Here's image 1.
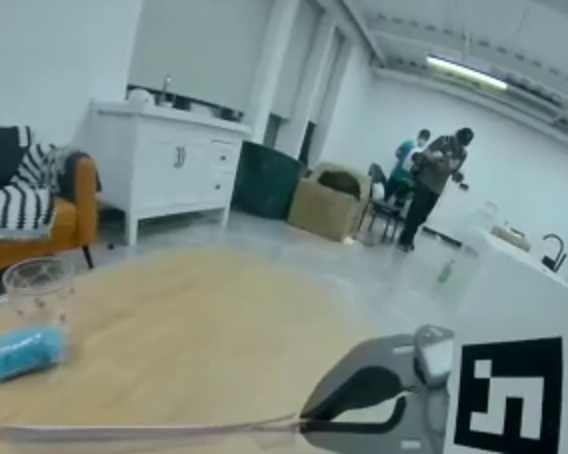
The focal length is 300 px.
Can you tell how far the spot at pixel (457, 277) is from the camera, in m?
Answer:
I'd say 2.39 meters.
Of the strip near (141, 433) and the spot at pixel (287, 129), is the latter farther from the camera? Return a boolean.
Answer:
true
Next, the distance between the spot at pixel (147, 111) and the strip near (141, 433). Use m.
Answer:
About 1.66 meters, straight-line.
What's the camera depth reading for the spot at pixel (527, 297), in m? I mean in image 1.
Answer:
That's 1.69 meters.
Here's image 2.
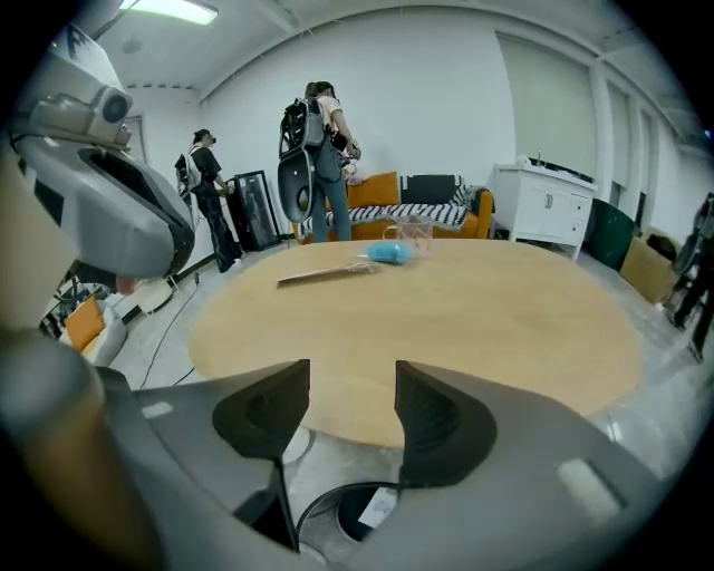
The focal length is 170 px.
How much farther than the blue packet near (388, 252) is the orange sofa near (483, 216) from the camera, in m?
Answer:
Something like 0.63 meters.
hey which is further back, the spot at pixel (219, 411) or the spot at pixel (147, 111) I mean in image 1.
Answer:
The spot at pixel (147, 111).
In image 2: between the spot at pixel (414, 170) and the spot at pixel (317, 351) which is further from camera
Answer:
It would be the spot at pixel (414, 170).
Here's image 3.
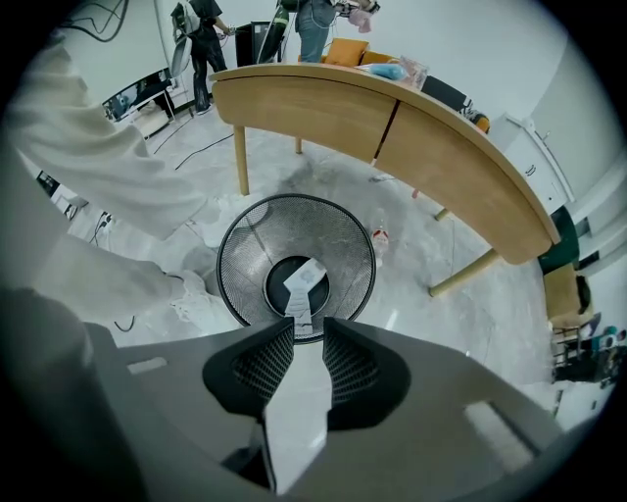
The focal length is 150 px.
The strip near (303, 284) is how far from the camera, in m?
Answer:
0.42 meters, roughly.
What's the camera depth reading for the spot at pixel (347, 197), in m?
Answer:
That's 0.64 meters.
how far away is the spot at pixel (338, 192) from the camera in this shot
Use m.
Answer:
0.65 meters.
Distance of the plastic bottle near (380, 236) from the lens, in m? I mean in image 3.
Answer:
Roughly 0.48 meters.
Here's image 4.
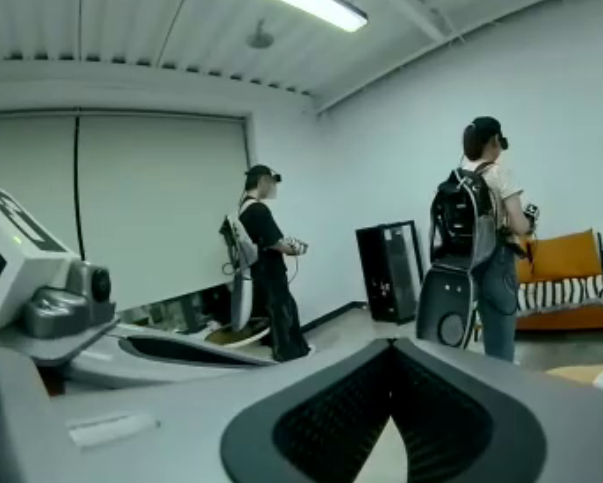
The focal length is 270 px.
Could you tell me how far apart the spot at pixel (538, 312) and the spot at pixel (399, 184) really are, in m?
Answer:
Close to 1.87 meters.
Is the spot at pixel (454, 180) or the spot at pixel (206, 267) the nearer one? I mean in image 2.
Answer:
It's the spot at pixel (454, 180).
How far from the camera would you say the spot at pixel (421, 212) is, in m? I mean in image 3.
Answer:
Roughly 0.64 meters from the viewpoint.
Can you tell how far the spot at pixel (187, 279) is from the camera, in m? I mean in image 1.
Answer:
It's about 0.57 meters away.
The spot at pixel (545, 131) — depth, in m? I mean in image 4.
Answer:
Looks like 1.40 meters.
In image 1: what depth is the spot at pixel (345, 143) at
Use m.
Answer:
Close to 5.34 meters.
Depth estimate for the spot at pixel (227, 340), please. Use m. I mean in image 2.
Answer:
0.24 meters or so.
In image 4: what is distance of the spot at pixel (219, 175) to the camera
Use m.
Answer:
That's 2.90 meters.
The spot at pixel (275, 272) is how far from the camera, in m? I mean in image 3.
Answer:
I'd say 0.43 meters.
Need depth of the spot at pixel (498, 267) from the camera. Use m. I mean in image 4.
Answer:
The depth is 0.94 meters.
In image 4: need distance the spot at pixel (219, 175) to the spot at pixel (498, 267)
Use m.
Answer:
Estimated: 2.73 meters.
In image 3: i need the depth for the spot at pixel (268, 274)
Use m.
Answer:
It's about 0.42 meters away.
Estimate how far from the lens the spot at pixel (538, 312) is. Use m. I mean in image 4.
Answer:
Approximately 1.24 meters.
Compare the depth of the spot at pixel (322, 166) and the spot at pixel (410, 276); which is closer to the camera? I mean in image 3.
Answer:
It's the spot at pixel (410, 276).
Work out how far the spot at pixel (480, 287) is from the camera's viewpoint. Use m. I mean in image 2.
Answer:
It's about 0.27 meters away.
